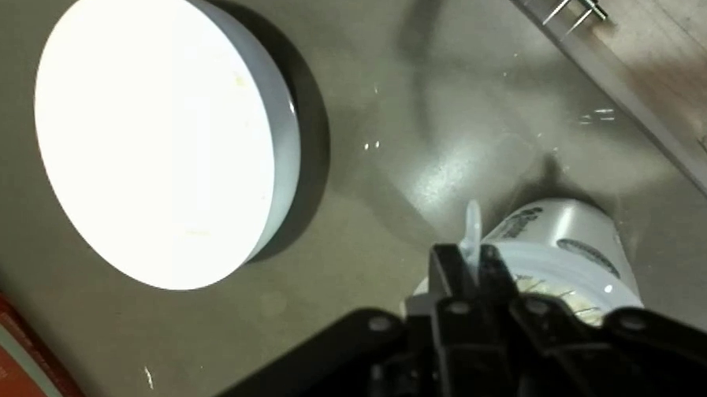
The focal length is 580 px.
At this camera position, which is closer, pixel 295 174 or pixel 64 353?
pixel 295 174

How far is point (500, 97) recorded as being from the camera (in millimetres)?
299

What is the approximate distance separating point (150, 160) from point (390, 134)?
0.136 meters

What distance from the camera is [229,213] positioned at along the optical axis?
0.311 m

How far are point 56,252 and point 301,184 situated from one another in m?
0.246

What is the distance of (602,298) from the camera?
7.08 inches

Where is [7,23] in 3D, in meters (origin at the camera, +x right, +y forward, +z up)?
(-0.252, 0.435, 0.127)

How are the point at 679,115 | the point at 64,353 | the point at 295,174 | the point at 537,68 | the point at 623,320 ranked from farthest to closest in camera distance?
the point at 679,115, the point at 64,353, the point at 295,174, the point at 537,68, the point at 623,320

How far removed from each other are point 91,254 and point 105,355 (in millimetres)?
92

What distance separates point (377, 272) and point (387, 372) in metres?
0.238

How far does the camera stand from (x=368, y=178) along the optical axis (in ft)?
1.124

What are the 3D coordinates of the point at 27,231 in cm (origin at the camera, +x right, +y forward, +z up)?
(-27.1, 48.6, -2.8)

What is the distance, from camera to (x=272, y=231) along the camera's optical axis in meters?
0.316

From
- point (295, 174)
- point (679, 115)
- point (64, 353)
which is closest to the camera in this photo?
point (295, 174)

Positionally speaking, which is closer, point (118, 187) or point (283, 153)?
point (283, 153)

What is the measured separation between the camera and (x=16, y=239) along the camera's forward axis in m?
0.494

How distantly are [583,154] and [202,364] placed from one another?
314mm

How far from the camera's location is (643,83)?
1.092 meters

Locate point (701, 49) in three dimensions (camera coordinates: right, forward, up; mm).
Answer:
(621, 1035, 266)

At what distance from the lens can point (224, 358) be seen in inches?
16.90

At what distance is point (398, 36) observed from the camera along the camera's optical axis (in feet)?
1.032

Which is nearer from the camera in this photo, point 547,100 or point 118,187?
point 547,100

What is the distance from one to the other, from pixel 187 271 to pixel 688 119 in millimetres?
1052
